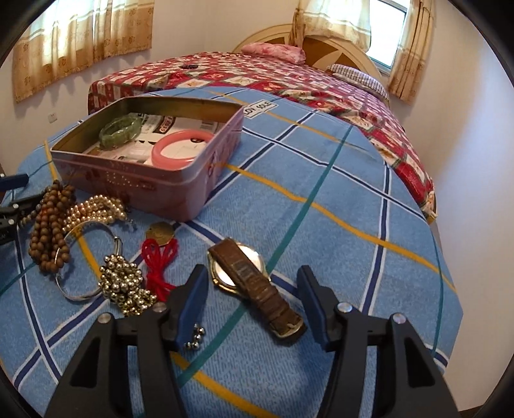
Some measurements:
**Give me the width of the brown-strap watch, please.
1: 1.6 cm
2: 2.9 cm**
1

**the blue plaid cloth or the brown-strap watch nearer to camera
1: the blue plaid cloth
2: the brown-strap watch**
2

